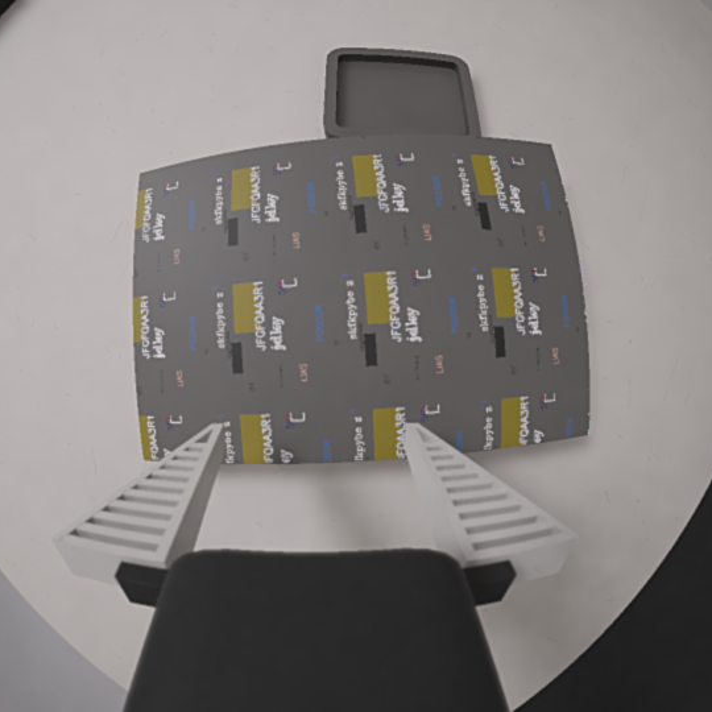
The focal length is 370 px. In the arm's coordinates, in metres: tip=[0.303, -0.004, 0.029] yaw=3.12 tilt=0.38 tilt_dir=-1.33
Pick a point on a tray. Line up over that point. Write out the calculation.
Tray: pixel (397, 94)
Spot straight below the gripper: (319, 426)
Error right in the picture ~ 0.047 m
Error up in the picture ~ 0.190 m
Picture right, in the arm's axes = (cos(yaw), sin(yaw)) = (cos(3.12), sin(3.12)) = (-1.000, 0.022)
Picture up, in the arm's axes = (-sin(yaw), cos(yaw)) = (-0.022, -1.000)
Move = error right * picture right + error up * picture up = 0.047 * (-1.000, 0.022) + 0.190 * (-0.022, -1.000) = (-0.051, -0.189) m
Target = tip + move = (0.303, -0.004) + (-0.051, -0.189) = (0.252, -0.193) m
Distance to move = sqrt((-0.051)**2 + (-0.189)**2) = 0.196 m
Lined up already (within 0.02 m)? 0.196 >= 0.02, so no
